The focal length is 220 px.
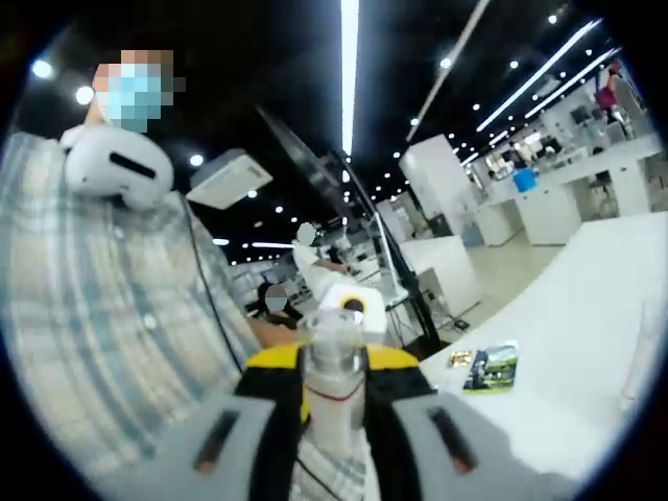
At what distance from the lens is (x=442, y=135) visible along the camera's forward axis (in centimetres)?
416.2

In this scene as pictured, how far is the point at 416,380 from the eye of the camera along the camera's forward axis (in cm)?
7.0

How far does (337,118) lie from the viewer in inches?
106.14

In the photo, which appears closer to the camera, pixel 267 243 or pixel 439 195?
pixel 439 195

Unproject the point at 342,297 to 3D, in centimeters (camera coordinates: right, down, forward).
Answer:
(0.9, 4.8, 21.2)

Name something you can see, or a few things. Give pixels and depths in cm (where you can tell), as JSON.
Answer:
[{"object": "clear cap", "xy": [334, 339]}, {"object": "green printed packet", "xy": [492, 368], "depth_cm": 32.0}, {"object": "white table", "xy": [585, 346]}]

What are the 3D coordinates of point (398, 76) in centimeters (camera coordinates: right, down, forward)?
(86.8, -233.4, 218.1)

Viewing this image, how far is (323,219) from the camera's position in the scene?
16.751 feet

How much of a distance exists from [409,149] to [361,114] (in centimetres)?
189.1

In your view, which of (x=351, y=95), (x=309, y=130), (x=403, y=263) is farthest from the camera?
(x=309, y=130)

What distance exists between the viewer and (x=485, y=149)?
4460 mm

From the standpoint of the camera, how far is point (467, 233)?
382.8 cm

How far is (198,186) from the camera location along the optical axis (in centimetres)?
216.3

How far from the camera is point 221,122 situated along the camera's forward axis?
181.6 cm

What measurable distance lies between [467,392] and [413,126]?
4.511 meters

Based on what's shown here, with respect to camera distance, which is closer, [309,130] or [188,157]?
[188,157]

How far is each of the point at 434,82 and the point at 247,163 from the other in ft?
9.771

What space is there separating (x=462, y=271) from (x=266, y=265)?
4747mm
